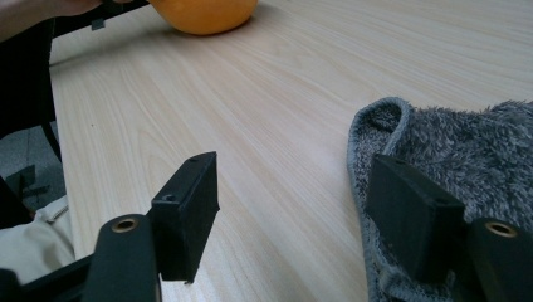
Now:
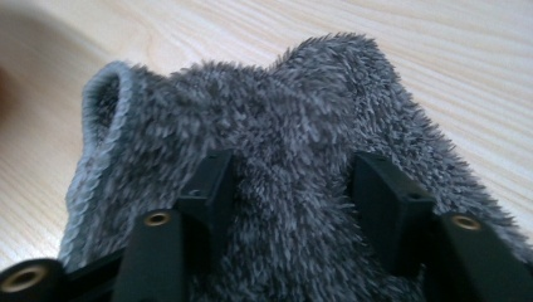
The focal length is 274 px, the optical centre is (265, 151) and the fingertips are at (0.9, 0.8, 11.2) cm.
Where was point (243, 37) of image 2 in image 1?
[439, 100]
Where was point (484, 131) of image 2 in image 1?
out of view
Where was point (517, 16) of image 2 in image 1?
out of view
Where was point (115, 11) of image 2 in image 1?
[348, 77]
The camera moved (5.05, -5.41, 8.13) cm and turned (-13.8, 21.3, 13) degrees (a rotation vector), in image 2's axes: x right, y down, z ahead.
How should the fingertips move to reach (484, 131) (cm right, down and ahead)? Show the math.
In image 1: out of view, so can't triangulate
Estimated depth: about 12.9 cm
Right of the camera = (x - centre x) * depth / focal length = (484 - 265) * 12.9 / 274 = 10.3 cm
Down from the camera = (y - centre y) * depth / focal length = (131 - 151) * 12.9 / 274 = -0.9 cm
Offset = (right, down, depth) - fingertips = (10.3, -0.9, 12.9) - (0.9, 0.8, 11.2) = (9.4, -1.7, 1.7) cm
Is that point where the fingertips would close? no
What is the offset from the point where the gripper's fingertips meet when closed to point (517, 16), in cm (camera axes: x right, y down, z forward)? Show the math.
In image 1: out of view, so can't triangulate
Estimated depth: about 16.6 cm
Right of the camera = (x - centre x) * depth / focal length = (517 - 265) * 16.6 / 274 = 15.3 cm
Down from the camera = (y - centre y) * depth / focal length = (16 - 151) * 16.6 / 274 = -8.2 cm
Offset = (right, down, depth) - fingertips = (15.3, -8.2, 16.6) - (0.9, 0.8, 11.2) = (14.4, -9.0, 5.4) cm
Is that point where the fingertips would close? no
